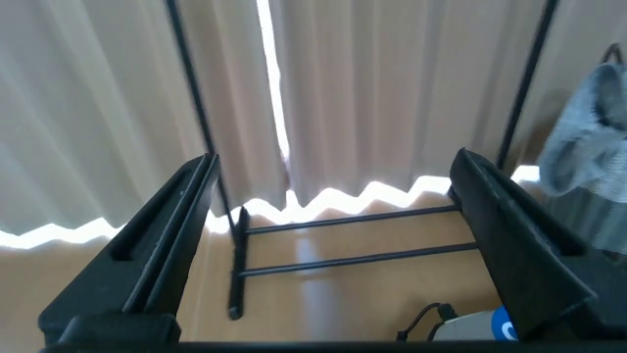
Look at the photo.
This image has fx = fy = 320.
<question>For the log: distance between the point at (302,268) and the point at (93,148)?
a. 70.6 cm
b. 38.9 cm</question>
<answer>a</answer>
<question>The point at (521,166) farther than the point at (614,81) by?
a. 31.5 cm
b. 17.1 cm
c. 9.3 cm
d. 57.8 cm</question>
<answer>d</answer>
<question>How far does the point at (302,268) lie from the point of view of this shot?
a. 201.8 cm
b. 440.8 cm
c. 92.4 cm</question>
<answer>c</answer>
